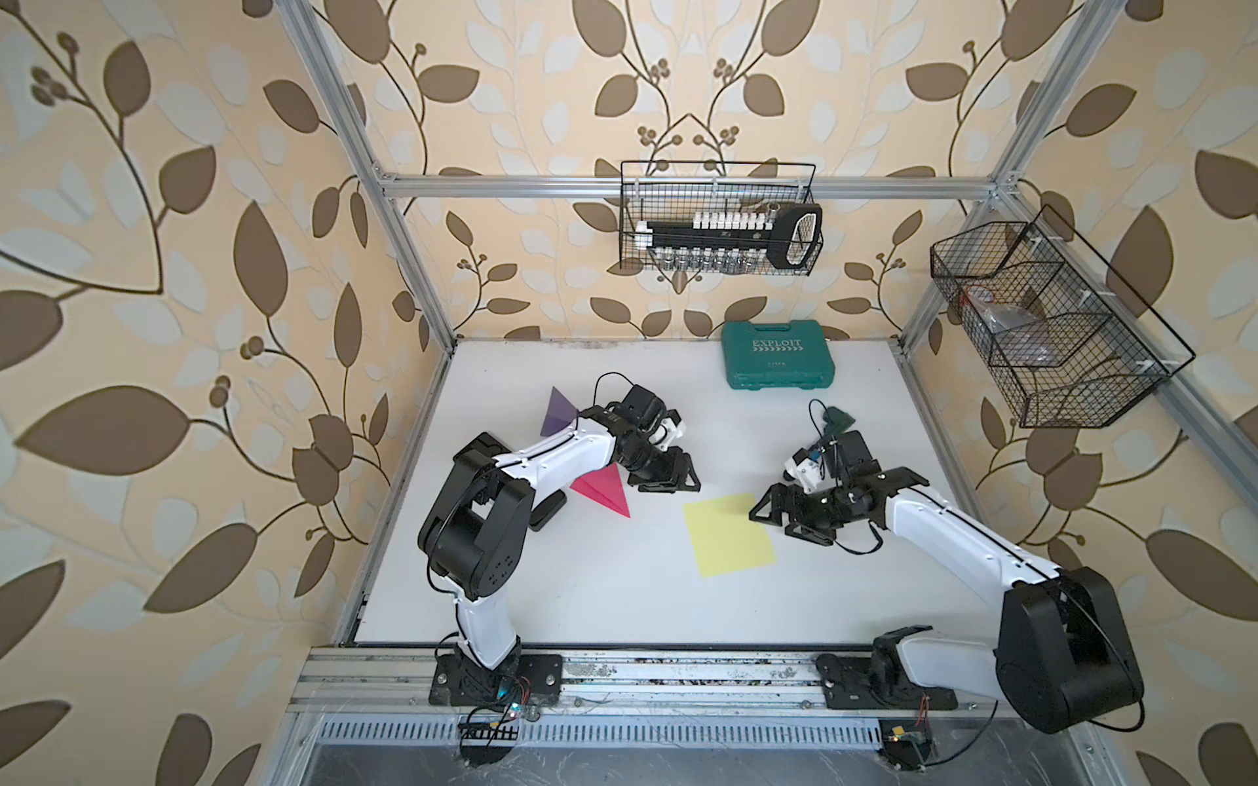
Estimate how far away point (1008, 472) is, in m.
0.931
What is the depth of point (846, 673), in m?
0.744
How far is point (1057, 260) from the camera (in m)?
0.767
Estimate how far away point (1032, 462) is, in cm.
87.8
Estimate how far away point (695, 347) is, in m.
1.225
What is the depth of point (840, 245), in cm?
105.7
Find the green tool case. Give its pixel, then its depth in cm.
(777, 353), 113.8 cm
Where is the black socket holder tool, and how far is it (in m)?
(783, 236), 0.855 m
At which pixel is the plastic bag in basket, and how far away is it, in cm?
(1018, 336), 71.1 cm
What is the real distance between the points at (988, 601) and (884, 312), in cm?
86.1
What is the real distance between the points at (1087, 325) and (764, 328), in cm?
60.8
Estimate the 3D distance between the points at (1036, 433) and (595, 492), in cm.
81.3
